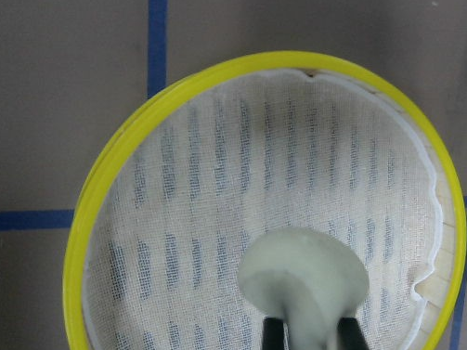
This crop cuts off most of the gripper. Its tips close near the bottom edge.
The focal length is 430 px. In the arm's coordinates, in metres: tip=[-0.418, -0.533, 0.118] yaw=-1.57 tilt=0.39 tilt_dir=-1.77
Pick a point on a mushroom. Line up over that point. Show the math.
Mushroom: pixel (304, 287)
Spot straight below the gripper: (311, 345)
Offset right in the image ~ -0.001 m
Offset up in the image ~ 0.022 m
Image right, in the arm's axes = (cos(yaw), sin(yaw)) = (cos(-1.57), sin(-1.57)) = (0.001, -1.000)
Image up, in the arm's axes = (-sin(yaw), cos(yaw)) = (1.000, 0.001)
Move = offset right * image right + offset up * image up = -0.001 * (0.001, -1.000) + 0.022 * (1.000, 0.001) = (0.022, 0.001) m
Target = tip + move = (-0.418, -0.533) + (0.022, 0.001) = (-0.396, -0.532) m
Length of the move = sqrt(0.022**2 + 0.001**2) = 0.022 m
Lined up already (within 0.02 m)? 0.022 >= 0.02, so no
